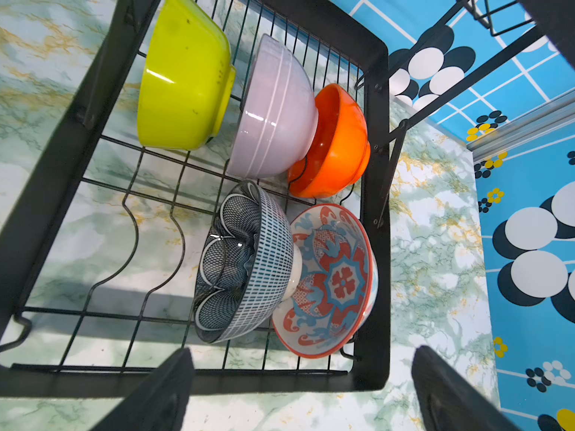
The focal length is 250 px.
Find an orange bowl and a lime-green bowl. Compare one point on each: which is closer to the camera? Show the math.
Orange bowl: pixel (332, 166), depth ≈ 22.3 cm
Lime-green bowl: pixel (188, 75), depth ≈ 17.0 cm
Comparison: 17.0 < 22.3
Answer: lime-green bowl
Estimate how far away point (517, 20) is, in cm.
35.1
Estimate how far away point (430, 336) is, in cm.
36.1
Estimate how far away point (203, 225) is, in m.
0.256
